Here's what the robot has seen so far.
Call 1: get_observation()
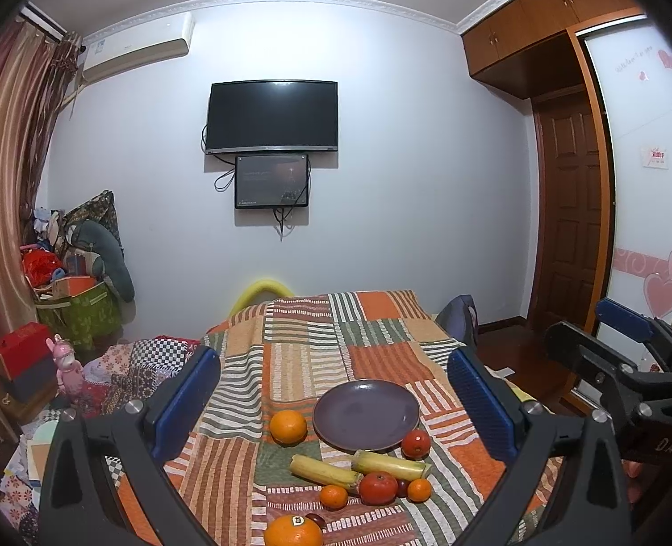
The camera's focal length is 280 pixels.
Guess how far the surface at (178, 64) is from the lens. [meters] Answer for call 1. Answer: 1.12 metres
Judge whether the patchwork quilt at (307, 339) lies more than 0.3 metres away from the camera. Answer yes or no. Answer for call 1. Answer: yes
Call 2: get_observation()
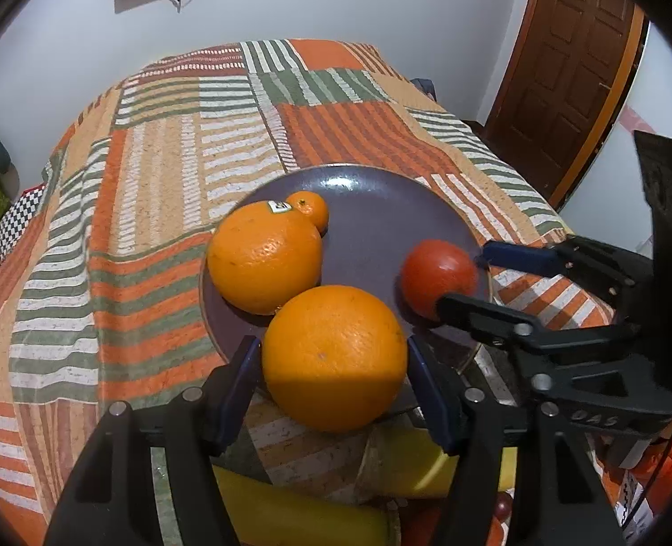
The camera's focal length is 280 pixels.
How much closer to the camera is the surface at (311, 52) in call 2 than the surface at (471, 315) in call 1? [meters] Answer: 1.18 metres
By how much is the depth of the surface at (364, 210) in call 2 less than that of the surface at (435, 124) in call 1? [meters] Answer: 1.34 metres
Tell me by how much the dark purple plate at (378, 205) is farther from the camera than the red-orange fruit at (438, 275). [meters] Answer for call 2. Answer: 0.07 metres
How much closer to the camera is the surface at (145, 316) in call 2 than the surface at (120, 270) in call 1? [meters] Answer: 1.07 metres
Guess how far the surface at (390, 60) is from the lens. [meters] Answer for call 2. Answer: 1.12 metres
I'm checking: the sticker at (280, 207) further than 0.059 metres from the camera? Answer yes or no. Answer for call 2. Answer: yes
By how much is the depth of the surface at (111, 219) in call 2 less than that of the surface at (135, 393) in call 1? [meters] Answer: 0.47 metres
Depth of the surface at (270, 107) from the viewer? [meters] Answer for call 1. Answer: 1.27 metres
